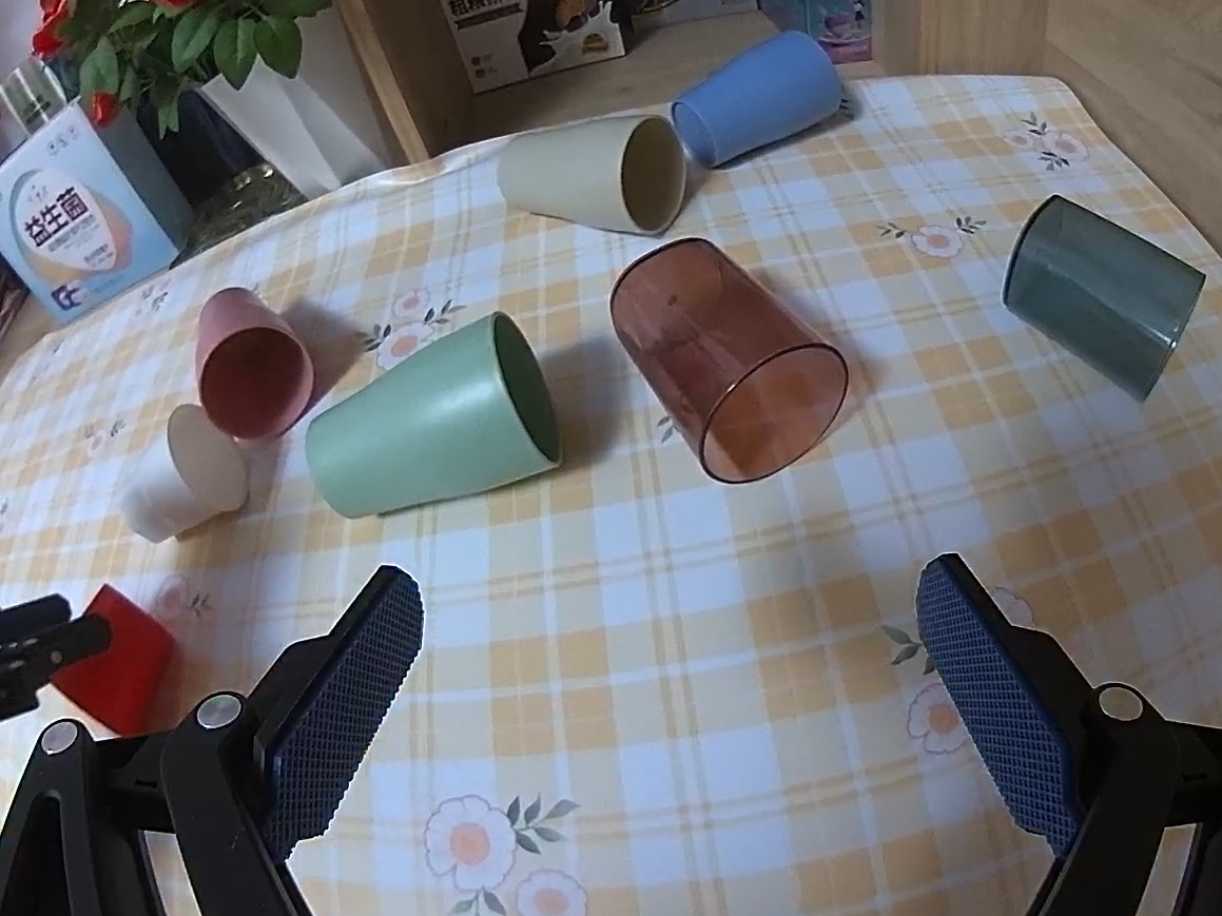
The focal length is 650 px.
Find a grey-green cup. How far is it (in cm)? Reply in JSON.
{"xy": [460, 418], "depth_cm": 24.7}
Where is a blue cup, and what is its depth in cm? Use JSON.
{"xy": [781, 85], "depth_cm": 39.2}
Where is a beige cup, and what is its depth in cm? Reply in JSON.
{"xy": [606, 172], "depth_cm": 34.3}
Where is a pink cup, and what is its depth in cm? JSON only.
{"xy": [254, 371], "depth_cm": 35.0}
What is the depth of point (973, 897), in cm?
15.6
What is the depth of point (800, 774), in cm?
19.9
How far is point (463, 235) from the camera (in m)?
0.43
